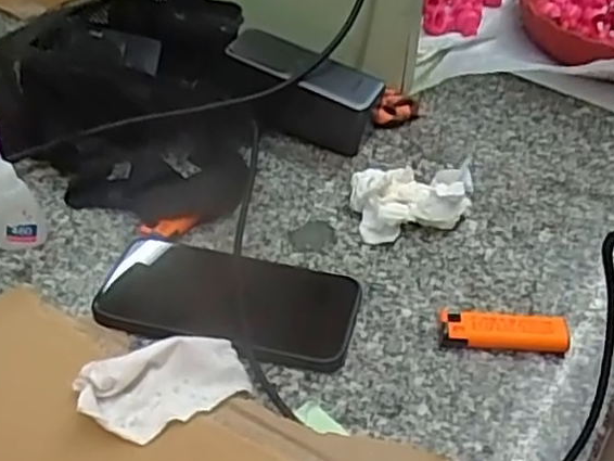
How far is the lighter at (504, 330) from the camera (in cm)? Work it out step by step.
Edges: (440, 327), (570, 336)
True size ≈ 8.5 cm
Apparent size = √((570 − 440)² + (336 − 327)²) = 130 px
Focal length ≈ 730 px
Distance from the camera = focal length × true size / apparent size = 730 × 8.5 / 130 = 47.7 cm
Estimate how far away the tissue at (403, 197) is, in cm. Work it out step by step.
Edges: (349, 204), (472, 193)
True size ≈ 9.3 cm
Apparent size = √((472 − 349)² + (204 − 193)²) = 123 px
Distance from the camera = focal length × true size / apparent size = 730 × 9.3 / 123 = 55.2 cm
